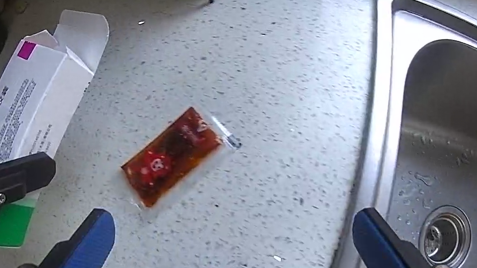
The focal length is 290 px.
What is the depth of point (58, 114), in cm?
14.3
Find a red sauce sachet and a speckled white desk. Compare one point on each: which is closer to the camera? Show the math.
Red sauce sachet: pixel (180, 157), depth: about 18.6 cm
Speckled white desk: pixel (241, 33), depth: about 22.0 cm
Compare the depths: 18.6 < 22.0
Closer: red sauce sachet
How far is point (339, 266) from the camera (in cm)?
15.5
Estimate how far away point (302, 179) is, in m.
0.176
